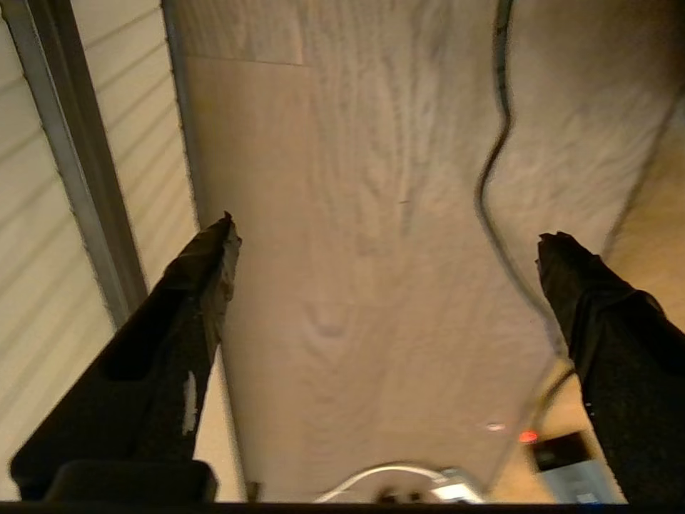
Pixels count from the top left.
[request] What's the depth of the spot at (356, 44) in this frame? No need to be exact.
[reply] 17 in
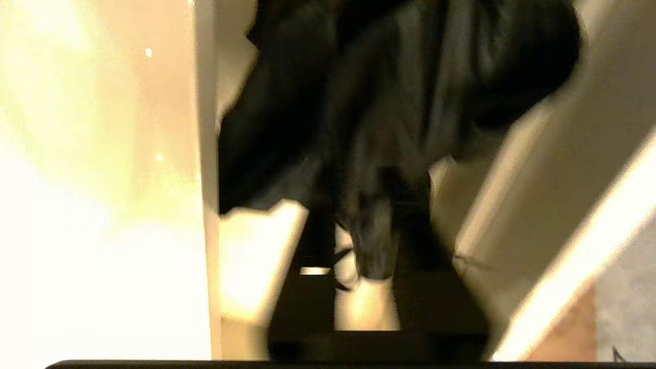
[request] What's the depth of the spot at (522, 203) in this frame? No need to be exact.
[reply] 6 in
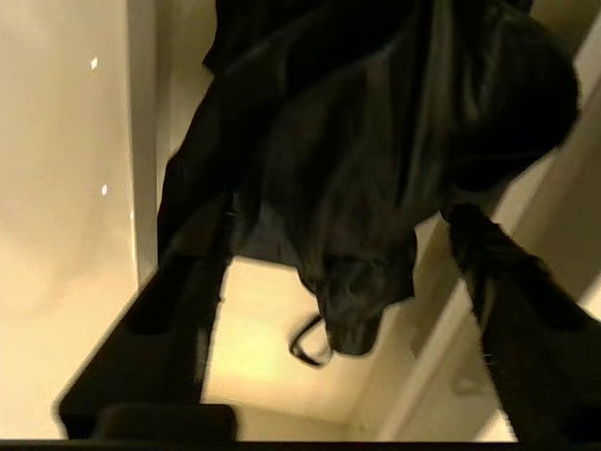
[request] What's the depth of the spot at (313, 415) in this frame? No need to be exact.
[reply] 16 in
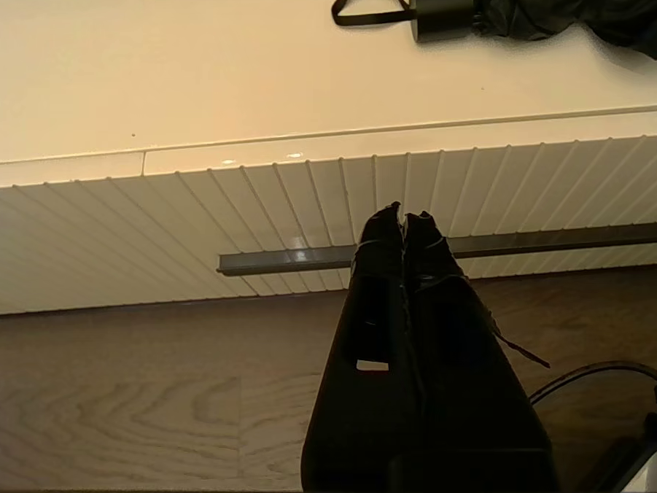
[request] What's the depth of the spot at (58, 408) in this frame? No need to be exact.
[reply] 27 in
